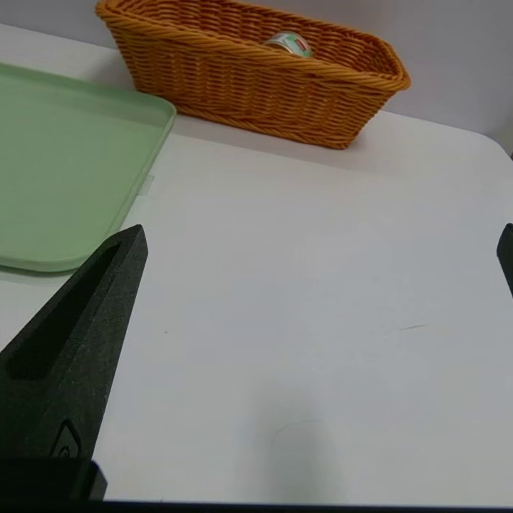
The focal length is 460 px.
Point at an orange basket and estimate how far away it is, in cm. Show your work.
Location: (237, 83)
Edge pixels: (113, 34), (387, 99)
Size in the image = sqrt((387 - 113)^2 + (99 - 34)^2) = 282 px
Actual size: about 25.1 cm
Distance from the camera = focal length * actual size / size in the image = 460 * 25.1 / 282 = 40.9 cm
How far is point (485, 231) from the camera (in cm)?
41.6
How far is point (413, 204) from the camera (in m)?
0.425
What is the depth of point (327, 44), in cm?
55.4
